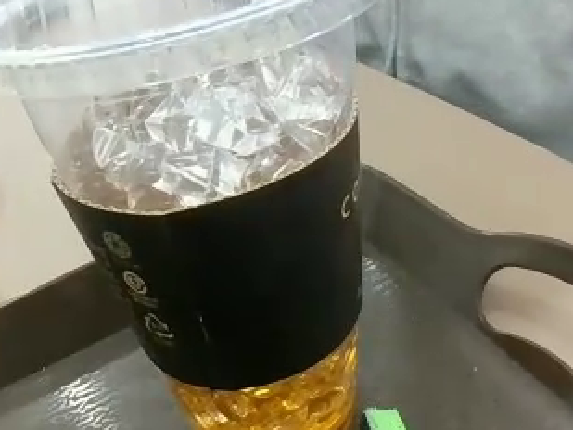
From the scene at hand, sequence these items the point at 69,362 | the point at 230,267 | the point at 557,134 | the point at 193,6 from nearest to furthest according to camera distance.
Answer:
the point at 193,6
the point at 230,267
the point at 69,362
the point at 557,134

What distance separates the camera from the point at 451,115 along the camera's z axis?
0.37m

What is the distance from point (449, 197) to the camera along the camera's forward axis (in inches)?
12.26

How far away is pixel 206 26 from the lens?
0.11 meters

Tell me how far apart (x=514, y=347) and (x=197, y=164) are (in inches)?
5.94

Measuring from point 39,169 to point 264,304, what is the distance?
296mm

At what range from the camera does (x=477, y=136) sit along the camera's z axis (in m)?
0.35

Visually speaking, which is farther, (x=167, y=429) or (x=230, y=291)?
(x=167, y=429)

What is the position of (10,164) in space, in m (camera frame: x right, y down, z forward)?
(-0.182, -0.034, 0.419)

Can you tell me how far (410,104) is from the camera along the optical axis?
15.42 inches

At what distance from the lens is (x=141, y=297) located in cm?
15.2

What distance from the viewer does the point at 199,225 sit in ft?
0.44

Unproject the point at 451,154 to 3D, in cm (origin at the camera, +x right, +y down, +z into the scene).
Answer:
(8.6, -3.1, 34.2)

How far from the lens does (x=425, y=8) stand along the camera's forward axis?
459 mm

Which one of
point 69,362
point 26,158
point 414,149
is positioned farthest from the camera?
point 26,158

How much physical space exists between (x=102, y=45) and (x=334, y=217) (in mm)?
66

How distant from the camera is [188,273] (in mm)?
142

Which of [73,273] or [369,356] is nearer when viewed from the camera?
[369,356]

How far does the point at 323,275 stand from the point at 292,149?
0.04 metres

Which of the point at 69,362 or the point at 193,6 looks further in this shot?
the point at 69,362

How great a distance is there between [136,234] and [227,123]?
31 mm

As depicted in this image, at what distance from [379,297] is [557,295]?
7.1 centimetres

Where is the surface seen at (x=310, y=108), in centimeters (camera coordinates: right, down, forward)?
(0.5, -2.1, 13.4)
